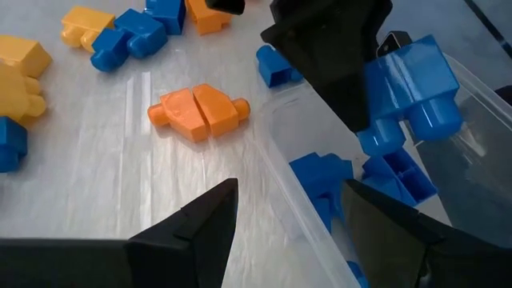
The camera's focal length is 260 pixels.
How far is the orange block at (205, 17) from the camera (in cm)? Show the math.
True span ≈ 6.0 cm
Edges: (192, 17), (230, 17)
Apparent span = 230 − 192 = 38 px
Depth = focal length × true span ÷ apparent span = 260 × 6.0 ÷ 38 = 41.1 cm
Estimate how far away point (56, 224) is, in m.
0.28
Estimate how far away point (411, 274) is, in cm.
6.2
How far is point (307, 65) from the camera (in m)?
0.14
